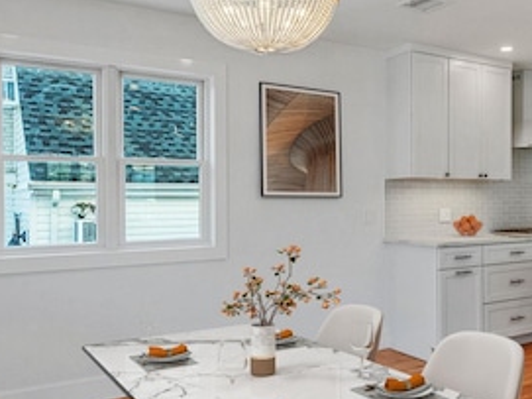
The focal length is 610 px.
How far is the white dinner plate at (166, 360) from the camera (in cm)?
217.9
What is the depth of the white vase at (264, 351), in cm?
204.7
